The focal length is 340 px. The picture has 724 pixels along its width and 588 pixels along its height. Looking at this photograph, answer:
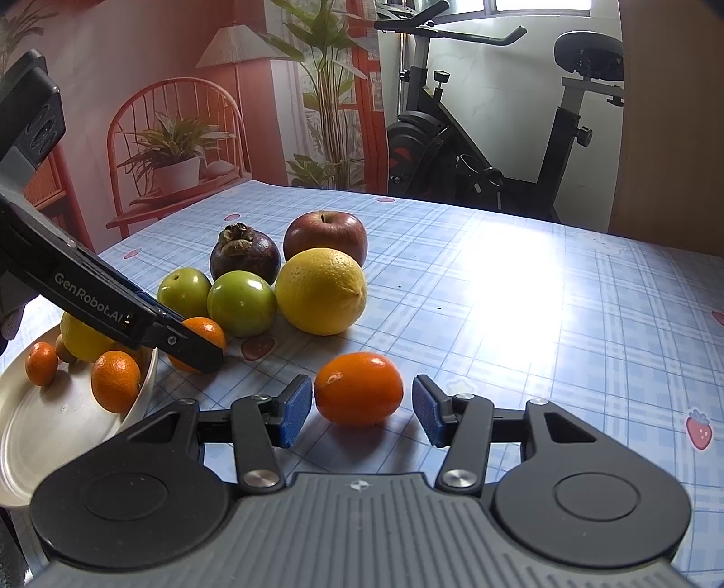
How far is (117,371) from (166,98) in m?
0.878

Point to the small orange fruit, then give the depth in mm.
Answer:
(359, 389), 132 mm

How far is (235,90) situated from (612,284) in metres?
0.983

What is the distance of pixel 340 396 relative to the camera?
133mm

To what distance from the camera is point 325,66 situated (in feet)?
2.888

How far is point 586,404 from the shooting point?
0.491 feet

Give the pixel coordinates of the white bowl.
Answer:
(27, 452)

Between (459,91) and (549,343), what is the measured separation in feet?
4.381

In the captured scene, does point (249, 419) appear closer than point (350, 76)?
Yes

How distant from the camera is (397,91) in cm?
124.4

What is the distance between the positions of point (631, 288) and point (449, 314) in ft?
0.596

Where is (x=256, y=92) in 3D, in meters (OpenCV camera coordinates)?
(-0.294, -0.602, 0.821)

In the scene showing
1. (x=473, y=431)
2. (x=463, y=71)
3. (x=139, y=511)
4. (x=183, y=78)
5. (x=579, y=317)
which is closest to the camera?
(x=139, y=511)

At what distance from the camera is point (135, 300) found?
0.390 feet

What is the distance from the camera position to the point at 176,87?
0.689 meters

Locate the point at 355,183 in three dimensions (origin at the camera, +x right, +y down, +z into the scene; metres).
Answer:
(-0.007, -0.402, 1.134)

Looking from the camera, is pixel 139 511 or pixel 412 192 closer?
pixel 139 511

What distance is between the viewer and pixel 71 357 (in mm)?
204

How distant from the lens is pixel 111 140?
0.656 meters
